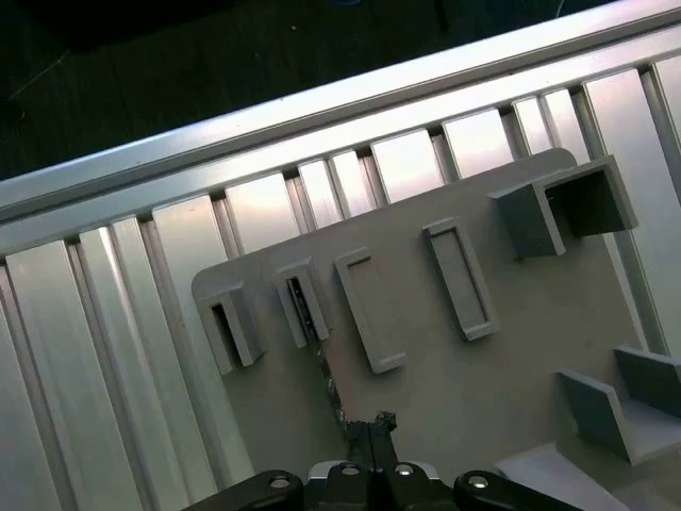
does the spot at pixel <273, 218> exceed 10 centimeters in distance from the camera
Answer in JSON.
Answer:
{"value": true}
How far from the camera would you say the spot at pixel <125, 423> is? (in centimetres) Answer in JSON.
Answer:
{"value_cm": 21.5}
Distance between the spot at pixel <511, 398> and the spot at pixel <616, 381> please
(in centimetres) Answer in JSON.
Answer:
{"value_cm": 5.5}
Which one's nearer, the spot at pixel <545, 459> or the spot at pixel <93, 129>? Answer in JSON.
Answer:
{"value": "spot at pixel <545, 459>"}
What's the depth of the spot at pixel <616, 381> in this frame? (in centimetres) Answer in JSON.
Answer:
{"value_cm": 21.3}
